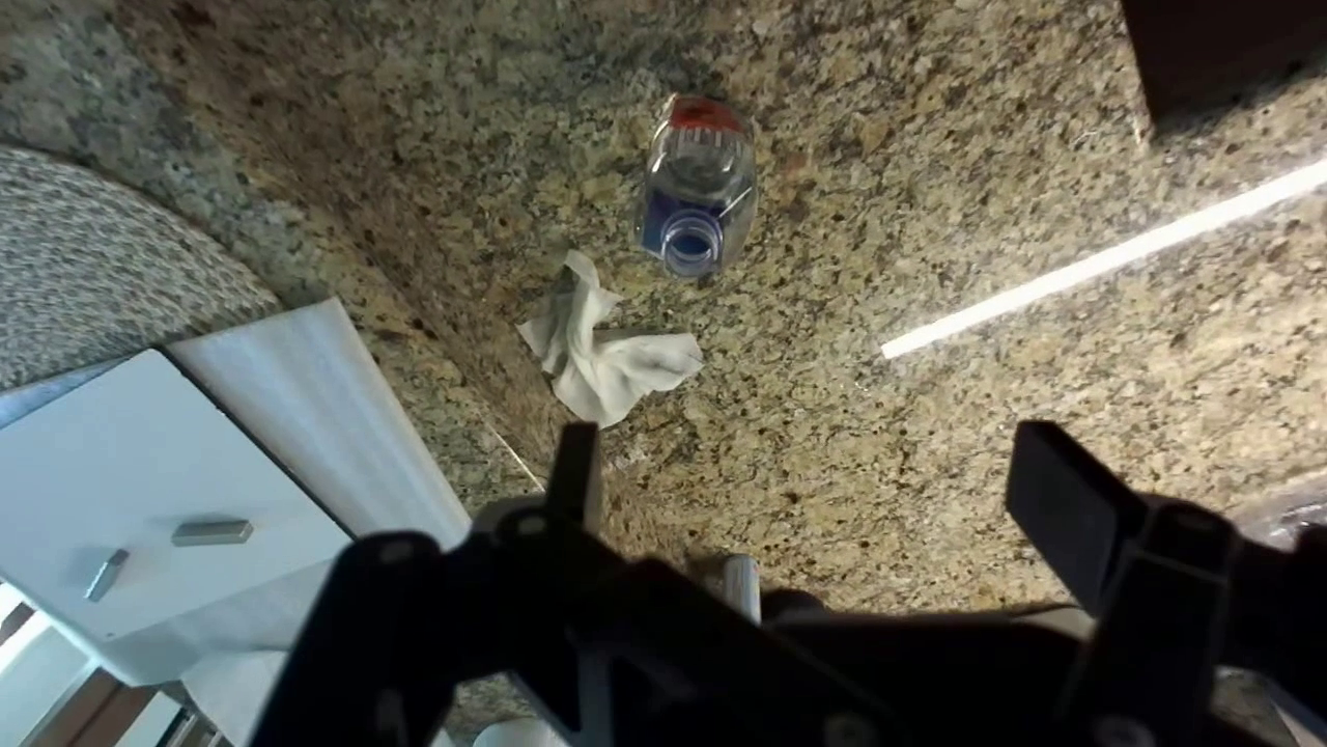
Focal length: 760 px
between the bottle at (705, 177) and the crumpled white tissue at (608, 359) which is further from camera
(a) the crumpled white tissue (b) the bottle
(a)
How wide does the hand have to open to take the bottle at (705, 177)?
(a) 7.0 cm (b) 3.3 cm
(a)
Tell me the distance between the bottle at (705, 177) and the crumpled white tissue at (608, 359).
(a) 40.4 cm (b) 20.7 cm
(b)
